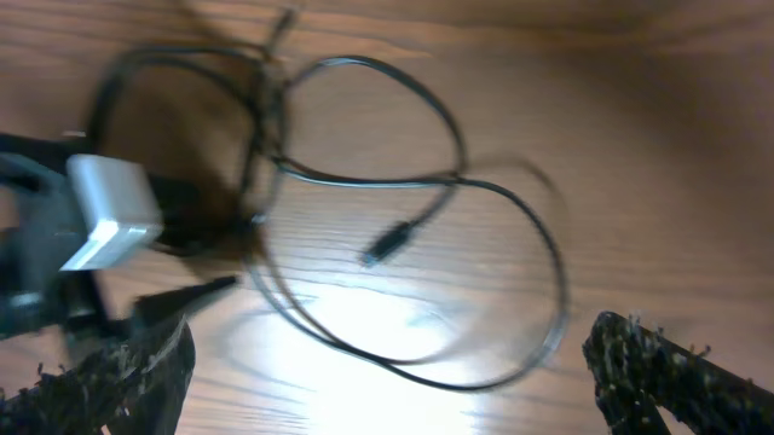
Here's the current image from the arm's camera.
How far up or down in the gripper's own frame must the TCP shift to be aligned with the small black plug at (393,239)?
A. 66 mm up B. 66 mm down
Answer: B
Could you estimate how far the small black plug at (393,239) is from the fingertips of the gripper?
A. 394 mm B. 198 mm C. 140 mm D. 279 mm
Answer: B
